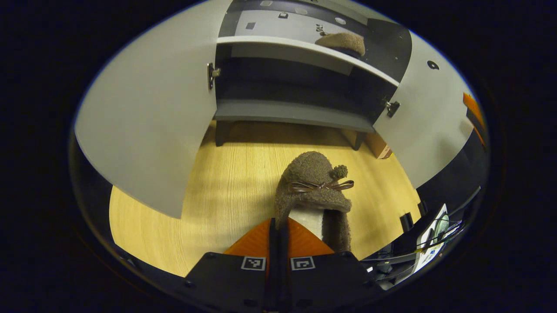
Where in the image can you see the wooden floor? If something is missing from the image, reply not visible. (226, 182)
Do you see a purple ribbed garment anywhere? No.
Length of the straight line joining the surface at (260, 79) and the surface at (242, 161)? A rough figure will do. That's roughly 0.34 metres.
